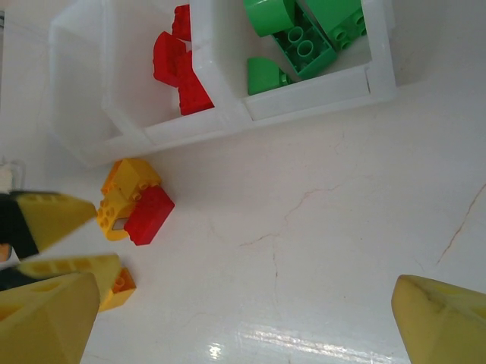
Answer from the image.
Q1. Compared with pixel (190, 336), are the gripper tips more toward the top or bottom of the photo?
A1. top

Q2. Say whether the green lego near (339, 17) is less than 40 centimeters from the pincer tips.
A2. yes

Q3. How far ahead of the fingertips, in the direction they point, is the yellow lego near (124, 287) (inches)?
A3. 7.4 inches

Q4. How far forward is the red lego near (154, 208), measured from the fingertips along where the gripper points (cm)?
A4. 20.7 centimeters

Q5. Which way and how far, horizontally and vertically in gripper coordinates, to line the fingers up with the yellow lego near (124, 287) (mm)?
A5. 143 millimeters left, then 200 millimeters down

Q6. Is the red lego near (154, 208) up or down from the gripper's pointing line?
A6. down

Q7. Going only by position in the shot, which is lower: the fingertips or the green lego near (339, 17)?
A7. the fingertips

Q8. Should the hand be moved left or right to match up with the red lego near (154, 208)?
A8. left

